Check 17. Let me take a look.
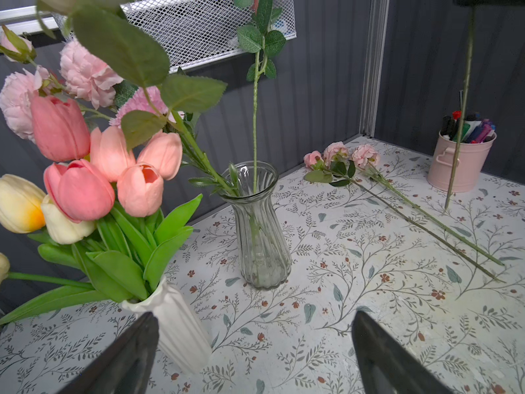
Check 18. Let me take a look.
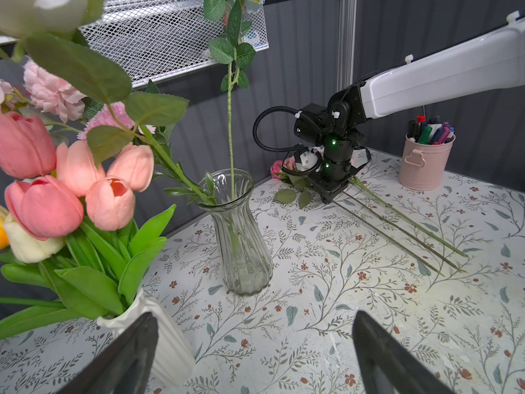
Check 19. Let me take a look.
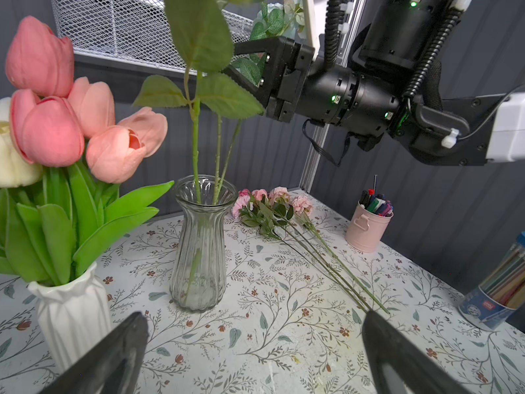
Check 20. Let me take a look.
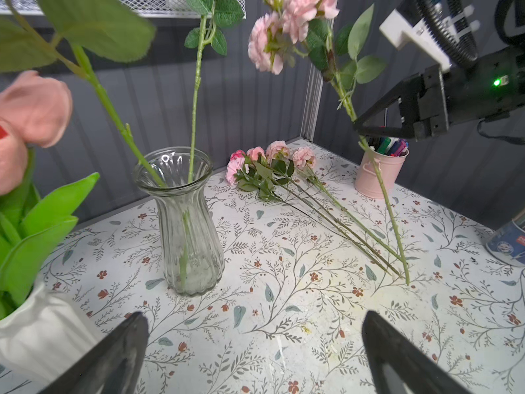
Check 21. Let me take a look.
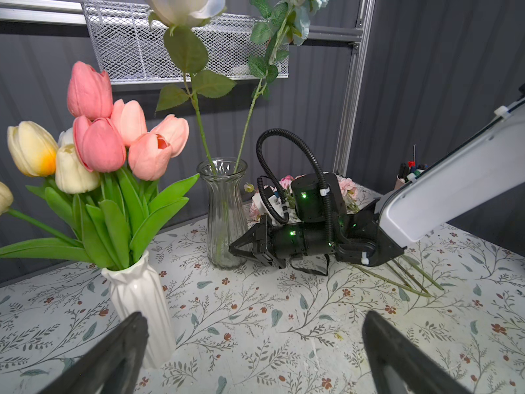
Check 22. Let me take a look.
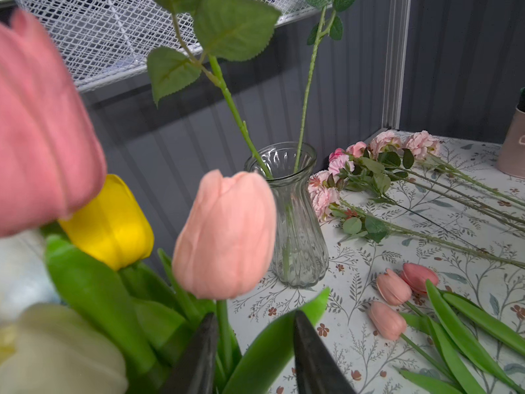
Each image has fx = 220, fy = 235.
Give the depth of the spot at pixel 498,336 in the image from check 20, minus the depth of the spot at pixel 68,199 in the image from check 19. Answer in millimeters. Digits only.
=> 178
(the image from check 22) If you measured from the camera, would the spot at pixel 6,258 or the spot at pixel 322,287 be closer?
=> spot at pixel 6,258
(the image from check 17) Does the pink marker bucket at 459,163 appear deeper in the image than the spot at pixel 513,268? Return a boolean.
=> True
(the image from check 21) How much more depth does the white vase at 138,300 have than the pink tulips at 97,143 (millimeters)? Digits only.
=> 87
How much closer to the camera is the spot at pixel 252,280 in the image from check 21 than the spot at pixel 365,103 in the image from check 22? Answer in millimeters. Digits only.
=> 213
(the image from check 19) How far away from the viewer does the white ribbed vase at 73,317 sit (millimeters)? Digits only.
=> 205
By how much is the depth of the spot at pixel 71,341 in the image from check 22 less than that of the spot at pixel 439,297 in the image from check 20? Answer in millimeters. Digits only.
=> 336
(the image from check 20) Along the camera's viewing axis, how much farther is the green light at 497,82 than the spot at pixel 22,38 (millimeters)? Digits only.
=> 114
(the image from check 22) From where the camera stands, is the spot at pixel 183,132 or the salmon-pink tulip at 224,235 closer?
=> salmon-pink tulip at 224,235
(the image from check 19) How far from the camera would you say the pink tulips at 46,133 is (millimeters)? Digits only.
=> 129
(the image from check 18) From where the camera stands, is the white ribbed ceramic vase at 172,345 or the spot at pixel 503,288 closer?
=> white ribbed ceramic vase at 172,345
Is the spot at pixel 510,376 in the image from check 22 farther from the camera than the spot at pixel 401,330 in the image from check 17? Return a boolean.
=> False
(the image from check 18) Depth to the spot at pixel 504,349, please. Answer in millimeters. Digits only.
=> 311
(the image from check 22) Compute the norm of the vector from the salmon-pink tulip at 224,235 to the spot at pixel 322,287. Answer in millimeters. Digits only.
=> 351
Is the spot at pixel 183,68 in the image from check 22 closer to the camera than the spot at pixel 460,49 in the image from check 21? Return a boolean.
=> True
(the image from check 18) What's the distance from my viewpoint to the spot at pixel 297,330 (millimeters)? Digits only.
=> 365
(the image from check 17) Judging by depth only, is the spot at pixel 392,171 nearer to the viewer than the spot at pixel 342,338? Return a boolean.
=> False
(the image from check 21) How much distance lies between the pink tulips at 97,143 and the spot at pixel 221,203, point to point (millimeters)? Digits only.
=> 252
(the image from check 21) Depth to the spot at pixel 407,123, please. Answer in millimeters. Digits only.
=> 718
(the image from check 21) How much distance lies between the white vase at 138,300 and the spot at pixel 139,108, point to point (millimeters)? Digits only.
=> 207
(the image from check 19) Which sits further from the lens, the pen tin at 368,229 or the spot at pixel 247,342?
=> pen tin at 368,229
